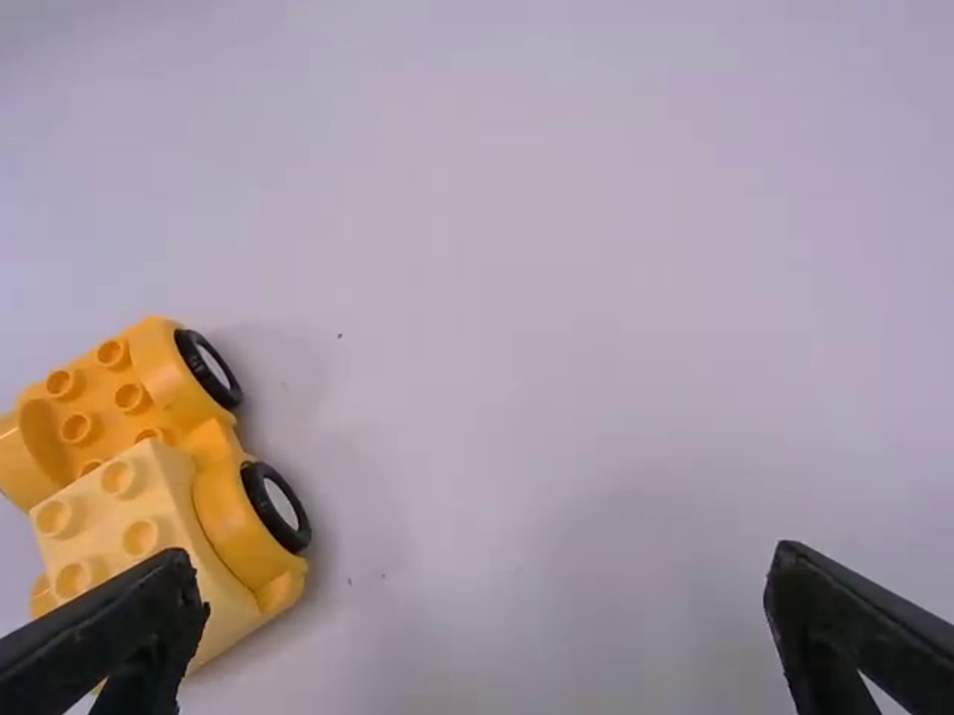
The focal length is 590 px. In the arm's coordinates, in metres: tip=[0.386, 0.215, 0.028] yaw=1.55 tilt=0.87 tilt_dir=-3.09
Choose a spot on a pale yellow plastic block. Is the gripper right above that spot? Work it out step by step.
Pale yellow plastic block: at (127, 510)
Spot straight below the gripper: (505, 595)
Error right in the picture ≈ -0.083 m
Error up in the picture ≈ 0.017 m
Picture right, in the arm's axes = (cos(yaw), sin(yaw)) = (cos(1.55), sin(1.55)) = (0.021, 1.000)
Picture up, in the arm's axes = (-sin(yaw), cos(yaw)) = (-1.000, 0.021)
Move = error right × picture right + error up × picture up = -0.083 × (0.021, 1.000) + 0.017 × (-1.000, 0.021) = (-0.019, -0.083) m
New position = tip + move = (0.386, 0.215) + (-0.019, -0.083) = (0.367, 0.132) m
Distance to move = √((-0.019)² + (-0.083)²) = 0.085 m
Lined up (within 0.02 m)? 0.085 ≥ 0.02, so no
